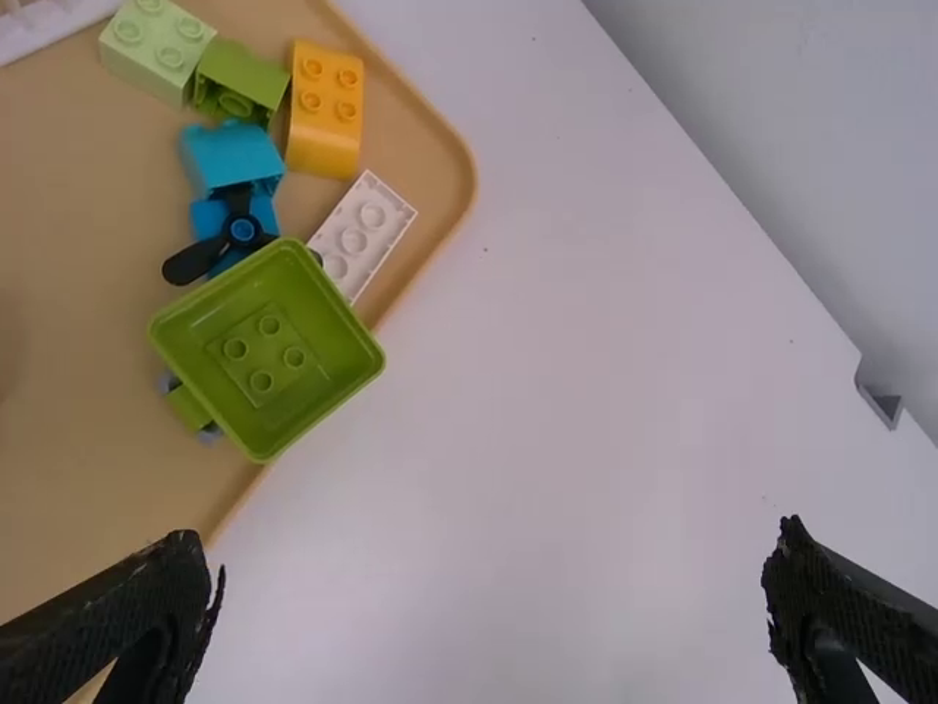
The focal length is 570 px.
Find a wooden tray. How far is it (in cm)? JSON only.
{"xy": [103, 473], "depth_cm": 22.0}
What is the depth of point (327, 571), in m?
0.257
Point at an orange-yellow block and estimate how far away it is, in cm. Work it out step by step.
Pixel: (327, 99)
Opposite edges: (321, 175), (330, 51)
Span in the image = √((330 - 321)² + (175 - 51)²) = 124 px
Actual span ≈ 5.7 cm
Depth = focal length · actual span / span in the image = 570 · 5.7 / 124 = 26.2 cm
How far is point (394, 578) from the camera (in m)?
0.271
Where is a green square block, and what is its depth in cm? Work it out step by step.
Pixel: (242, 87)
Opposite edges: (221, 119), (253, 55)
Span in the image = √((253 - 221)² + (119 - 55)²) = 72 px
Actual span ≈ 3.0 cm
Depth = focal length · actual span / span in the image = 570 · 3.0 / 72 = 23.8 cm
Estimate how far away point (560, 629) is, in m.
0.310
